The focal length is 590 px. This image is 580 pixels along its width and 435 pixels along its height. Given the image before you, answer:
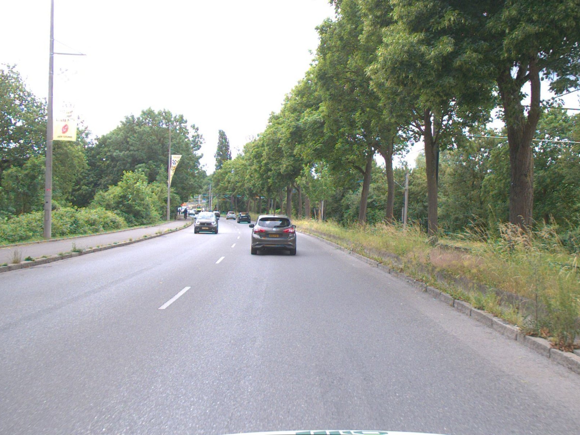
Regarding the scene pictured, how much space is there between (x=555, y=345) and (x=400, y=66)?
590cm

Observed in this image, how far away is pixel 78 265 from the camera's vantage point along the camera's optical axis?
1740 centimetres

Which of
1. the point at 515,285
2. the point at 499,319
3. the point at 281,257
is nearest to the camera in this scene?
the point at 499,319

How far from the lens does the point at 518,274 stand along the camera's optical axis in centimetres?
935

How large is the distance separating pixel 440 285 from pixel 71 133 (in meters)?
19.9

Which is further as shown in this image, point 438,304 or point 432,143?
point 432,143

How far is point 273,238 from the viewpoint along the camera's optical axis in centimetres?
2168

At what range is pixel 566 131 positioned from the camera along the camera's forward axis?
42.1m

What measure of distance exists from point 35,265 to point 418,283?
10.8 m

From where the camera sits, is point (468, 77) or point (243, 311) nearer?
point (243, 311)

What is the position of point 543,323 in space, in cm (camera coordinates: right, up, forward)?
(312, -125, 711)

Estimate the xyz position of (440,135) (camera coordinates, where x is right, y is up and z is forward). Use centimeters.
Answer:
(610, 318, 2352)

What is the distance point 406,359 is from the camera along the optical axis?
639 centimetres

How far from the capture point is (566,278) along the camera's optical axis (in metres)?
7.59

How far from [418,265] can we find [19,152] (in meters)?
50.4

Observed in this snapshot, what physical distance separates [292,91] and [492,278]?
23.3 meters

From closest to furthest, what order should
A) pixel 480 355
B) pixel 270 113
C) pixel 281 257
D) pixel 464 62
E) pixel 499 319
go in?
pixel 480 355 < pixel 499 319 < pixel 464 62 < pixel 281 257 < pixel 270 113

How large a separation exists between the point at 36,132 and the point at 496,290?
53.5 metres

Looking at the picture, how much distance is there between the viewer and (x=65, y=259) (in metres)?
19.1

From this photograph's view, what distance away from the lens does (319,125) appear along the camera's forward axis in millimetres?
28414

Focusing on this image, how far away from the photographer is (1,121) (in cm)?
5325

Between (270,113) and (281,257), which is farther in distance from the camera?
(270,113)

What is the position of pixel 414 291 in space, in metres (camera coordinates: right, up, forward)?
(2.64, -1.49, 12.28)
